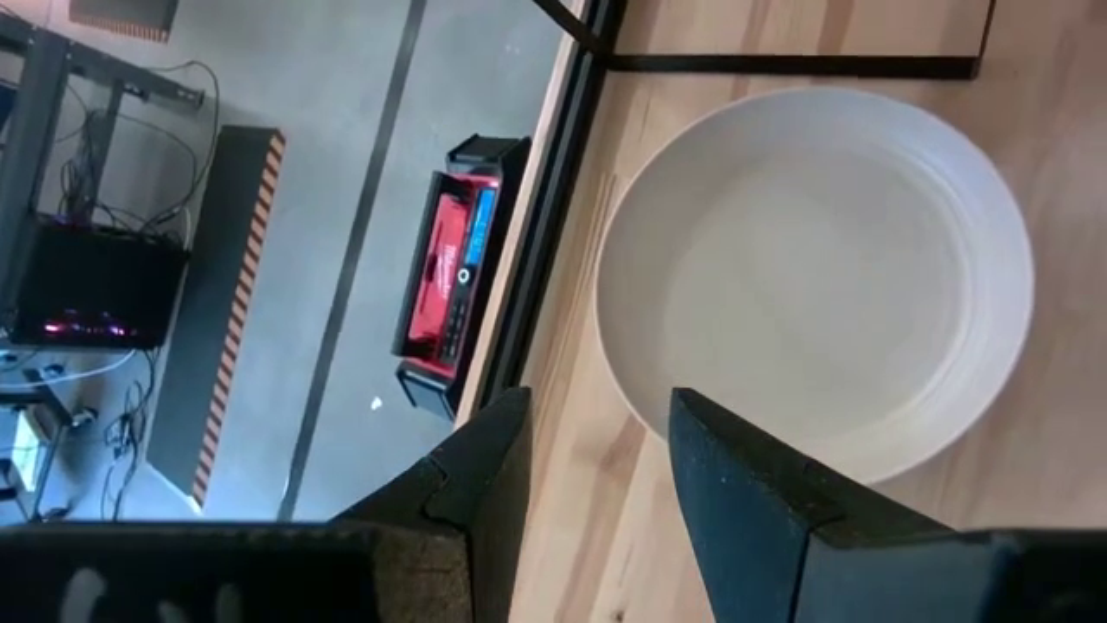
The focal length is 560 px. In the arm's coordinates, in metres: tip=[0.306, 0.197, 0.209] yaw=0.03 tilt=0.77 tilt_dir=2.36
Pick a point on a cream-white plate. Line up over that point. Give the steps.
Cream-white plate: pixel (817, 274)
Spot straight below the gripper: (812, 415)
Offset right in the image ≈ 0.008 m
Offset up in the image ≈ 0.073 m
Image right, in the arm's axes = (cos(yaw), sin(yaw)) = (cos(0.03), sin(0.03)) = (1.000, 0.030)
Image up, in the arm's axes = (-sin(yaw), cos(yaw)) = (-0.030, 1.000)
Move = offset right × image right + offset up × image up = 0.008 × (1.000, 0.030) + 0.073 × (-0.030, 1.000) = (0.006, 0.073) m
Target = tip + move = (0.306, 0.197) + (0.006, 0.073) = (0.312, 0.270) m
Length of the move = √(0.006² + 0.073²) = 0.073 m
Already lined up (within 0.02 m)? 0.073 ≥ 0.02, so no
